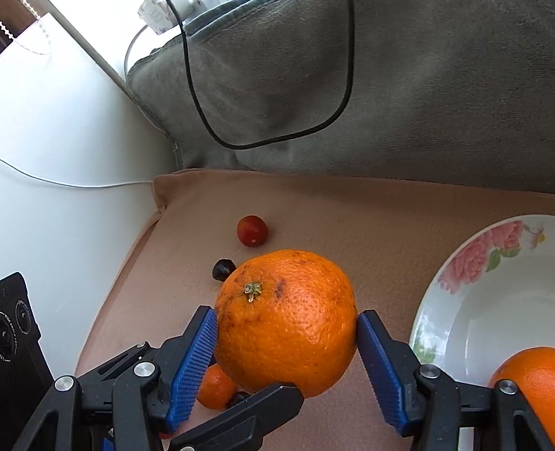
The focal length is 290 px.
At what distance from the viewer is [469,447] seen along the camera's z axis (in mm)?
97

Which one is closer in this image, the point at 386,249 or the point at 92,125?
the point at 386,249

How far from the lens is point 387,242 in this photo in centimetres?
22.2

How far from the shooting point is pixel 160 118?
37.2 centimetres

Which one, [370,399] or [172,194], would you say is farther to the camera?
[172,194]

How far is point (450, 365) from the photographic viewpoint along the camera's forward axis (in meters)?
0.137

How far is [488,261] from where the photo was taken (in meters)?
0.152

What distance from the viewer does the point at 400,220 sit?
22.5 centimetres

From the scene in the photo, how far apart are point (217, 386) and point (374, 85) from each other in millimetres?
249

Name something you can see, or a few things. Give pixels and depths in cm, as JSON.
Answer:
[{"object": "small mandarin", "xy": [214, 387], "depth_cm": 19.6}, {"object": "flowered bowl", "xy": [491, 245], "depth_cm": 15.2}]

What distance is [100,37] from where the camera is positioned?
0.958ft

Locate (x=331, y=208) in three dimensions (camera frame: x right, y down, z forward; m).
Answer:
(0.052, -0.016, 0.271)

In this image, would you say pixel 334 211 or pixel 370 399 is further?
pixel 334 211

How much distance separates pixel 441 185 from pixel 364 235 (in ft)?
0.265

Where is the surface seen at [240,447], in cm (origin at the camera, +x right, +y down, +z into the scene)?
(-1.3, 7.5, 7.6)

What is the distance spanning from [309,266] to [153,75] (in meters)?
0.311

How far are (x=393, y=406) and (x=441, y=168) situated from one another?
0.576 ft

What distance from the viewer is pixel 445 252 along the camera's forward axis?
0.190m
